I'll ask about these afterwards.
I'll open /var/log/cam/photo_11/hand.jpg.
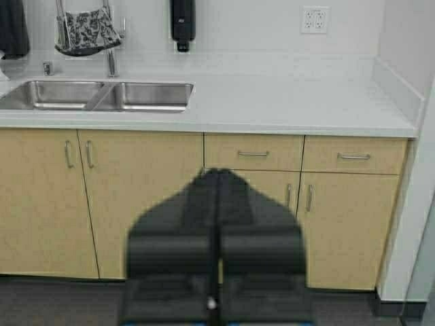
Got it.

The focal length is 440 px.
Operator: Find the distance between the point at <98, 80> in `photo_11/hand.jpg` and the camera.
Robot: About 1.82 m
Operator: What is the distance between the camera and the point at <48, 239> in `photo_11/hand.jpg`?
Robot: About 1.66 m
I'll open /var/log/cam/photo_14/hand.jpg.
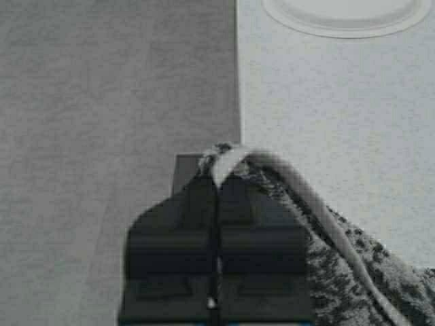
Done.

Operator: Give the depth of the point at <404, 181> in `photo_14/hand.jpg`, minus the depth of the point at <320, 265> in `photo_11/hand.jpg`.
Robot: -1.30 m
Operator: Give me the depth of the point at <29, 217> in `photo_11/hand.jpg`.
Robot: About 1.61 m
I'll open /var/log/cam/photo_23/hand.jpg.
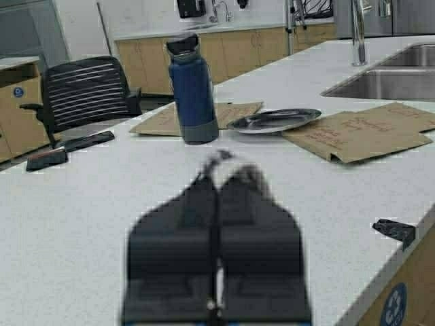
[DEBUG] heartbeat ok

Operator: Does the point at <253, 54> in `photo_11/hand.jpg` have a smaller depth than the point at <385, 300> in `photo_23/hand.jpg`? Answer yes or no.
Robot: No
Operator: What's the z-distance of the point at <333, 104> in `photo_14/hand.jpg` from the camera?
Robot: About 0.43 m
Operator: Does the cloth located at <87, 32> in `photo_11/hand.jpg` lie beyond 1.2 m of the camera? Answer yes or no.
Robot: Yes
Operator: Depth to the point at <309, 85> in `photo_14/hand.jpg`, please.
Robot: About 0.45 m
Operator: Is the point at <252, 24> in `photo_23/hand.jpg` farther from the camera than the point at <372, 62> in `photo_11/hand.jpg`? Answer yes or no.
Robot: Yes
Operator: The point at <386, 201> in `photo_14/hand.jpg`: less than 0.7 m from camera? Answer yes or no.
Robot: Yes
